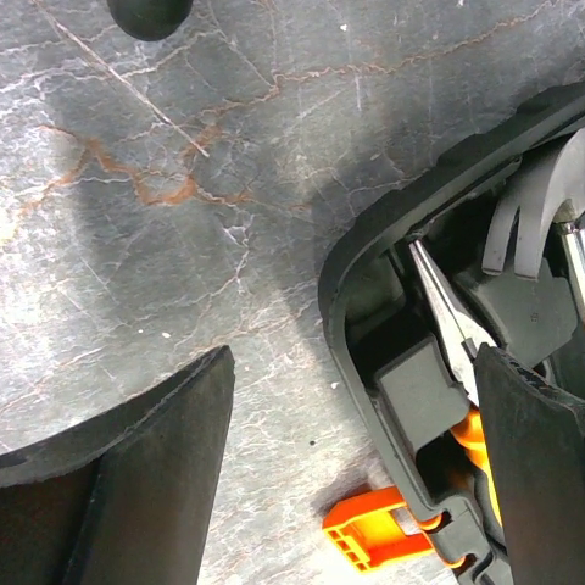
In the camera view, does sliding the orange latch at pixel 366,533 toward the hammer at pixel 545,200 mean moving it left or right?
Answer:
right
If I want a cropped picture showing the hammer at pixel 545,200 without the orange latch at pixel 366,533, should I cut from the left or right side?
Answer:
left
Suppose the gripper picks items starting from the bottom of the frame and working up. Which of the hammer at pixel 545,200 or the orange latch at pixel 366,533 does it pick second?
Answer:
the hammer
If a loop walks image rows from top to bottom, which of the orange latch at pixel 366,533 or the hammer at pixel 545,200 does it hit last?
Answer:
the orange latch
